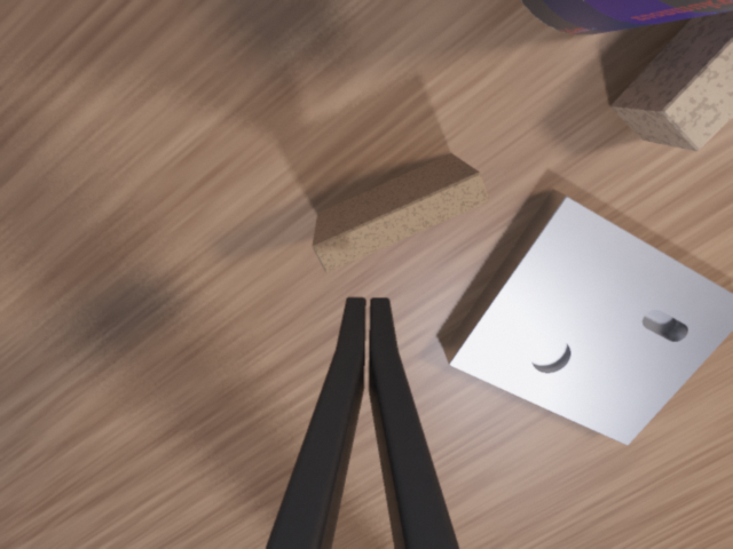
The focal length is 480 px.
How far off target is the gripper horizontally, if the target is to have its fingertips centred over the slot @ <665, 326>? 0.155 meters.
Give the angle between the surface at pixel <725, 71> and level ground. 0 deg.
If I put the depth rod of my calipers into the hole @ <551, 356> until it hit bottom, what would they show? 0.004 meters.
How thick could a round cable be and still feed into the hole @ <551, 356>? 0.020 meters.
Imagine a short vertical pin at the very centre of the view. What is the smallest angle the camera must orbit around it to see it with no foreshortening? 67 deg.
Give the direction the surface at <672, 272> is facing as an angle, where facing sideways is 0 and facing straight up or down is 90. 90 deg.
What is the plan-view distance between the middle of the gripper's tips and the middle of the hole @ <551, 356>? 0.111 meters.
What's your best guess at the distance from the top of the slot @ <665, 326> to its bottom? 0.009 meters.
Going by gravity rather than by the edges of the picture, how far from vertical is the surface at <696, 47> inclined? 0 deg.
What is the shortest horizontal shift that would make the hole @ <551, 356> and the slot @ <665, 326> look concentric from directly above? 0.057 meters.
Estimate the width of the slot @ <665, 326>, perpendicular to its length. 0.011 meters.
